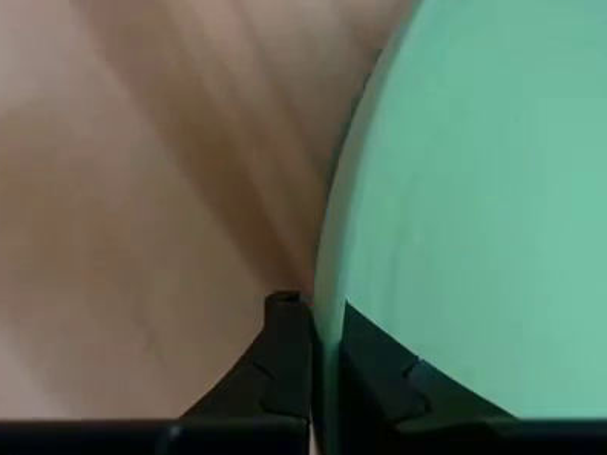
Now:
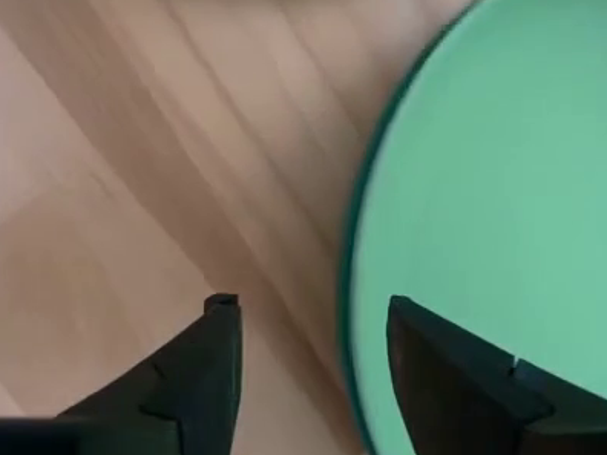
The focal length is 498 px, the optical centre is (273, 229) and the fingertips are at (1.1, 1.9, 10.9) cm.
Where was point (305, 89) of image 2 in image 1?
out of view
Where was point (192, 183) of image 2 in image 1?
[192, 90]
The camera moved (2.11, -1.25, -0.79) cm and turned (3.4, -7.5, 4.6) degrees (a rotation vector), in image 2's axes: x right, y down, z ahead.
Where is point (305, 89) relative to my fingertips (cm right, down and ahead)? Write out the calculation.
In image 1: out of view, so can't triangulate
Depth ≈ 18.8 cm
Right of the camera = (x − centre x) × depth ÷ focal length = (305 − 273) × 18.8 ÷ 498 = 1.2 cm
Down from the camera = (y − centre y) × depth ÷ focal length = (89 − 229) × 18.8 ÷ 498 = -5.3 cm
Offset = (right, down, depth) − fingertips = (1.2, -5.3, 18.8) − (1.1, 1.9, 10.9) = (0.1, -7.2, 7.9) cm
Between the fingers? no
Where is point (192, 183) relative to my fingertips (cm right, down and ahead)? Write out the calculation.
In image 1: (192, 90)
Lens distortion: small
Corrected for the turn = (192, 90) rotated by (-3.4, 7.5, -4.6) degrees = (249, 127)
Disparity in x = 249 − 192 = 57 px
Pixels from centre = 249 − 273 = -24 px
Depth = (focal length × move right − pixels from centre × move ahead) ÷ disparity = (498 × 2.11 − (-24) × (-0.79)) ÷ 57 = (1050.78 − 18.96) ÷ 57 = 1031.82 ÷ 57 = 18.1 cm
Right of the camera = (x − centre x) × depth ÷ focal length = (192 − 273) × 18.1 ÷ 498 = -2.9 cm
Down from the camera = (y − centre y) × depth ÷ focal length = (183 − 229) × 18.1 ÷ 498 = -1.7 cm
Offset = (right, down, depth) − fingertips = (-2.9, -1.7, 18.1) − (1.1, 1.9, 10.9) = (-4.0, -3.6, 7.2) cm
Between the fingers? no
